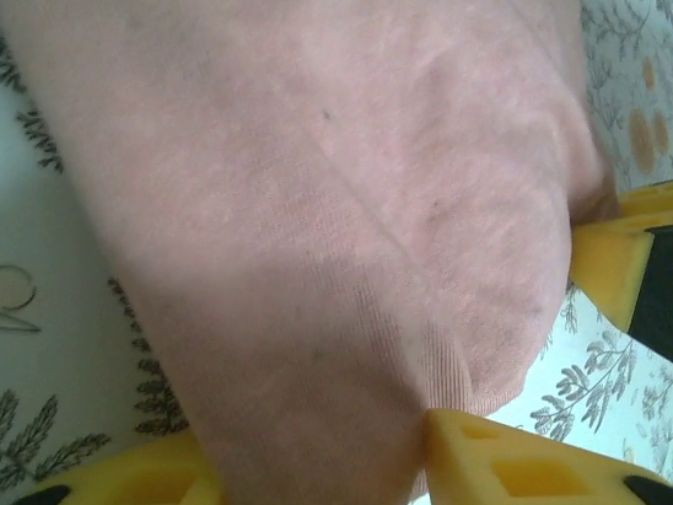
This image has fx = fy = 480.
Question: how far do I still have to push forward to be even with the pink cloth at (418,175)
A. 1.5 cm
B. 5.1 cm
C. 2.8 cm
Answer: B. 5.1 cm

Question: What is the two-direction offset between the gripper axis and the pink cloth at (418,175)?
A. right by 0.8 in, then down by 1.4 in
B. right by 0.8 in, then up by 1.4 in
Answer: B. right by 0.8 in, then up by 1.4 in

